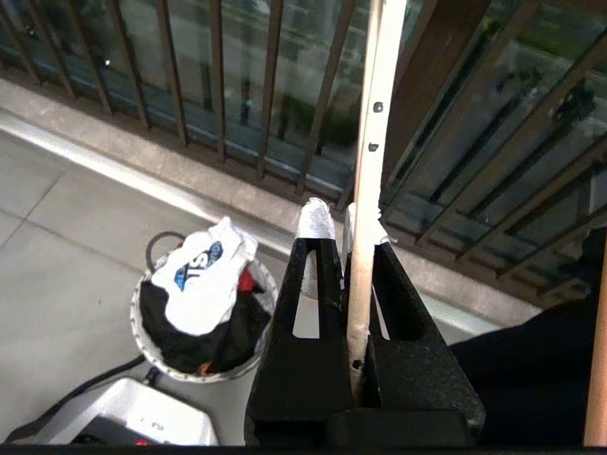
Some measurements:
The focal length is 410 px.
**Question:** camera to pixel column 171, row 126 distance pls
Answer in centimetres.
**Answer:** I'd say 126 cm.

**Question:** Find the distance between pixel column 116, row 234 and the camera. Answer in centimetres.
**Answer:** It's roughly 145 cm from the lens.

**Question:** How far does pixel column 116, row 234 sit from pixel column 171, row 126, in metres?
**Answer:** It comes to 0.46 m.

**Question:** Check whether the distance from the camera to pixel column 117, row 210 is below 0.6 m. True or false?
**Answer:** False

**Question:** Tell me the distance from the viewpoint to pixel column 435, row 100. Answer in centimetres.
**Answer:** Pixel column 435, row 100 sits about 81 cm away.

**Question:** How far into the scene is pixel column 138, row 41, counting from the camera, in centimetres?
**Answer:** About 99 cm.

